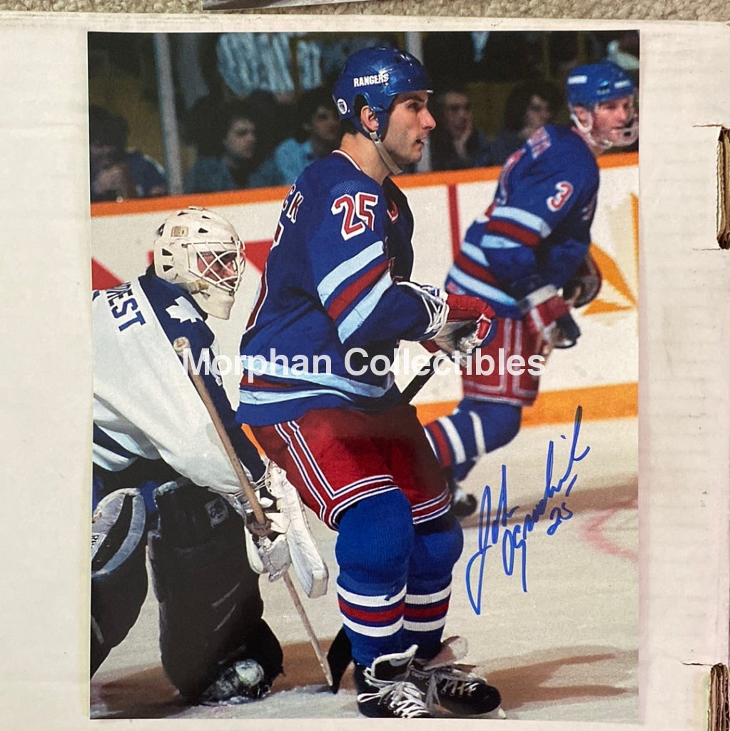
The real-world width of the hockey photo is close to 8 in.
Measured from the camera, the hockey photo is 21 in away.
